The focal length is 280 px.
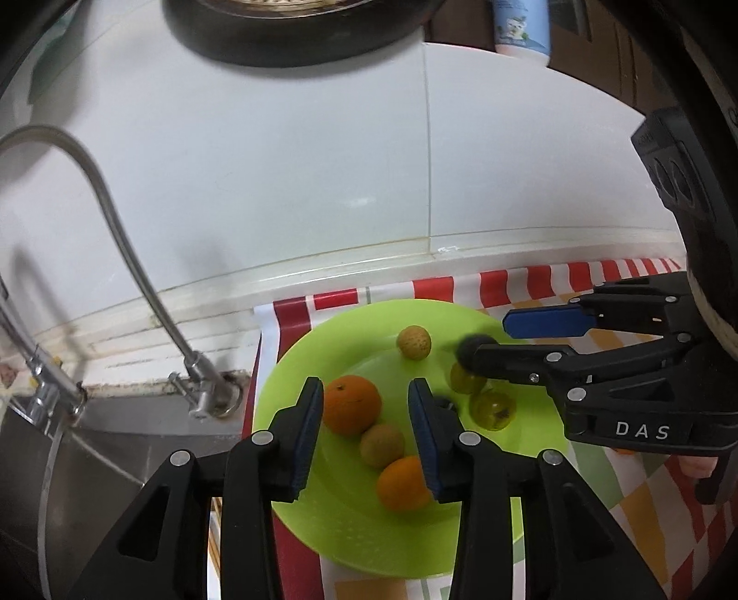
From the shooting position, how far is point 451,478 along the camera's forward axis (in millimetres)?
67

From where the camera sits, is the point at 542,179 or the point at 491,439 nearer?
the point at 491,439

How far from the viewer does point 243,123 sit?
167 millimetres

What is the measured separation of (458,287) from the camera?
27.2cm

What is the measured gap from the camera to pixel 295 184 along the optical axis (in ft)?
0.692

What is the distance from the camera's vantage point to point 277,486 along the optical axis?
6.3cm

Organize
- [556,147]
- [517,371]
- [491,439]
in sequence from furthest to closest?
[556,147]
[491,439]
[517,371]

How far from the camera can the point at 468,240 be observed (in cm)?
26.9

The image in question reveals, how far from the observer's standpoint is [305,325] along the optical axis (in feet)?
0.883

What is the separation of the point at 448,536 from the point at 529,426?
92 millimetres

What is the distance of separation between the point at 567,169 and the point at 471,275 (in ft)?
0.565

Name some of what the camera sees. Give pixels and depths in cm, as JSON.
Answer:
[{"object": "green plate", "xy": [332, 517], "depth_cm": 13.1}, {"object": "large orange", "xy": [352, 404], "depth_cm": 16.5}]

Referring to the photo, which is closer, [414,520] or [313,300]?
[414,520]

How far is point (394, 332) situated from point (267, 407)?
0.391 ft

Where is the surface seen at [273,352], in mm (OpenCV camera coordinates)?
(-86, 36, 253)

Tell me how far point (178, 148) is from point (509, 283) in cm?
34.3

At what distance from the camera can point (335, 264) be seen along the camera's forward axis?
0.861 feet

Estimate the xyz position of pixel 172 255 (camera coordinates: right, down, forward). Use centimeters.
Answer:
(-18.9, -5.7, 22.7)
